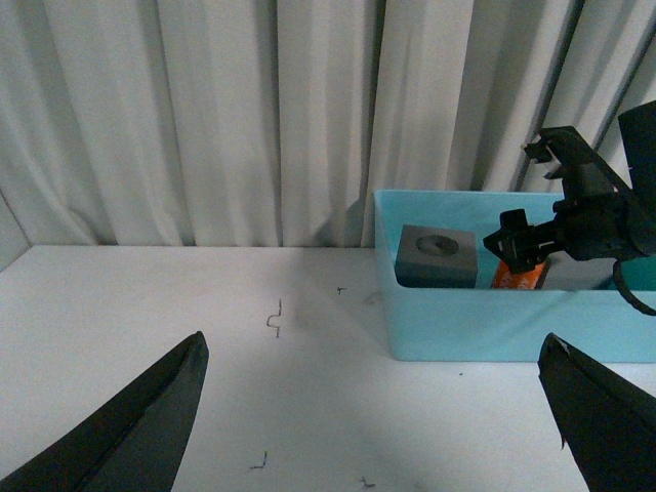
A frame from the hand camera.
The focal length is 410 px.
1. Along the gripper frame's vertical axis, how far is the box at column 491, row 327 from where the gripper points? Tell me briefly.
You'd move 19.9 centimetres down.
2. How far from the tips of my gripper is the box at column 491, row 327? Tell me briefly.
The box at column 491, row 327 is 34.6 centimetres away.
